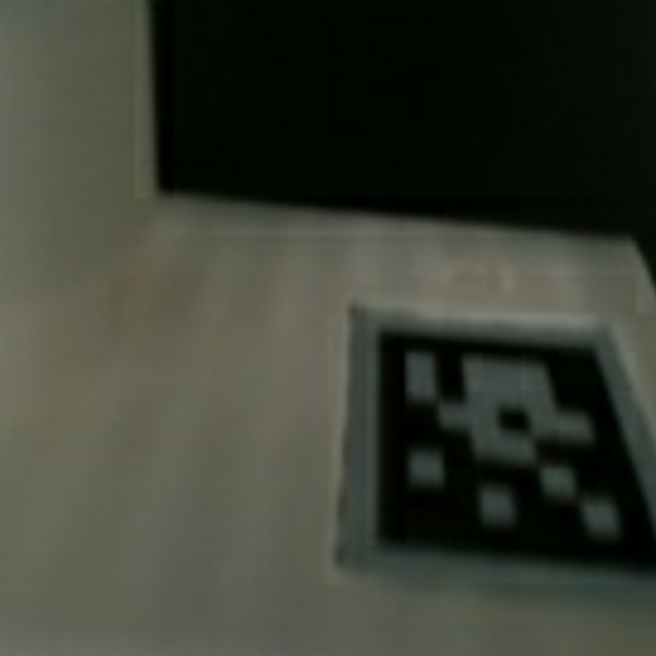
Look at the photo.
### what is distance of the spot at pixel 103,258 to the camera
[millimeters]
62 mm

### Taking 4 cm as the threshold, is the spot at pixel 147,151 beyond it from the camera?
Yep

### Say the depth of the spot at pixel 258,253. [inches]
3.1 in

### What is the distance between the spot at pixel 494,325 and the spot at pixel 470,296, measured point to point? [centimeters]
0.4 cm

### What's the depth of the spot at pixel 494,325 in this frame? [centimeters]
7.2 cm

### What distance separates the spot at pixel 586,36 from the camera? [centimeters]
8.0 cm

